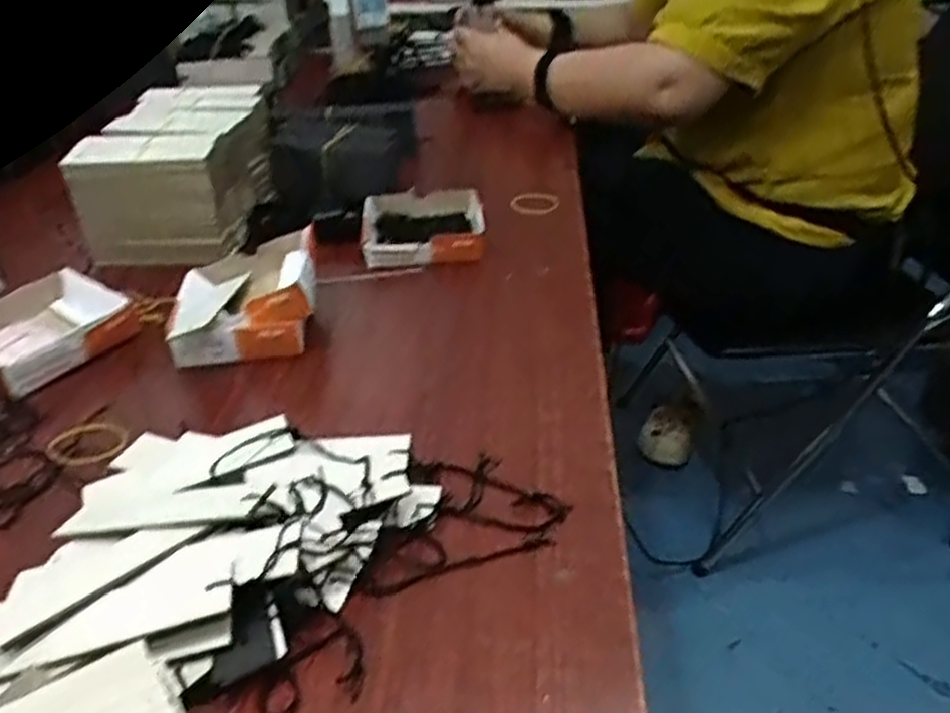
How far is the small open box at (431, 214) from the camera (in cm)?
80.0
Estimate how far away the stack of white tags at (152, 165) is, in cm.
82.8
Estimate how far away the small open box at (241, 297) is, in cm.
66.1
